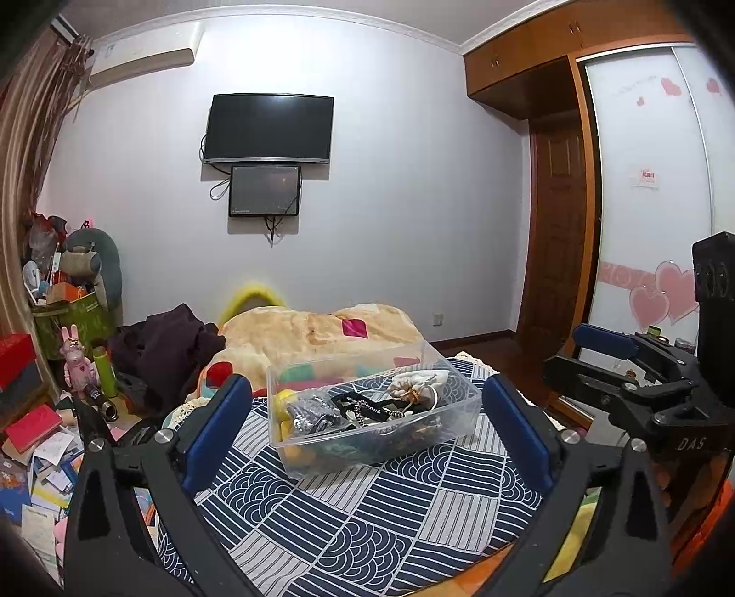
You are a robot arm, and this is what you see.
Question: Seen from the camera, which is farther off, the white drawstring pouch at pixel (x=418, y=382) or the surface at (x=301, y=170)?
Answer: The surface at (x=301, y=170) is further.

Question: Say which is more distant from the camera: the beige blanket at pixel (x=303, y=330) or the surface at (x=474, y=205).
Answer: The surface at (x=474, y=205) is more distant.

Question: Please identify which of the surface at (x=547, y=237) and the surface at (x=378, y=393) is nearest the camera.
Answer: Pretty sure it's the surface at (x=378, y=393).

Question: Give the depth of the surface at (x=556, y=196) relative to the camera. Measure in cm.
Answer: 179 cm from the camera.

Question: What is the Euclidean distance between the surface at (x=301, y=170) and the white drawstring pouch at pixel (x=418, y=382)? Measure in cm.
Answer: The distance is about 150 cm.

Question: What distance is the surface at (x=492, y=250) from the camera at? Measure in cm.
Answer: I'd say 212 cm.

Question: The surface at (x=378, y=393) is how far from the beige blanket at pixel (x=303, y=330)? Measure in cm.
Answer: Somewhere around 49 cm.

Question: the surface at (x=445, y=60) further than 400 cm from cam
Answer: Nope

